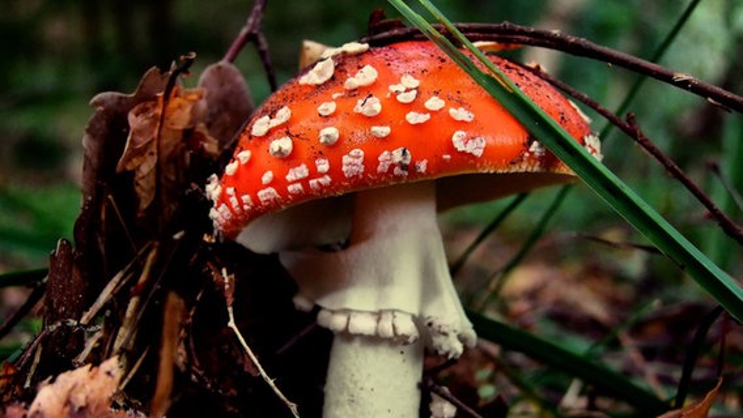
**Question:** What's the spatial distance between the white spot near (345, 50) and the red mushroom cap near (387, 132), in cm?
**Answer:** My estimate is 3.6 centimetres.

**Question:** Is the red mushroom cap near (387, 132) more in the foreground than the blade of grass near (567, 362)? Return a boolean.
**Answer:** True

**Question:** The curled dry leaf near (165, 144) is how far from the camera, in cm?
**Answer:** Looks like 31.5 centimetres.

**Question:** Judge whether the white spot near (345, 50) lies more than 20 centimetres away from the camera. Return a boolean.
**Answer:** True

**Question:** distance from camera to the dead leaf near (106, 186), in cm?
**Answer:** Roughly 31.0 centimetres from the viewpoint.

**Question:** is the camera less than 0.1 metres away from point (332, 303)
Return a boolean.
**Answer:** False

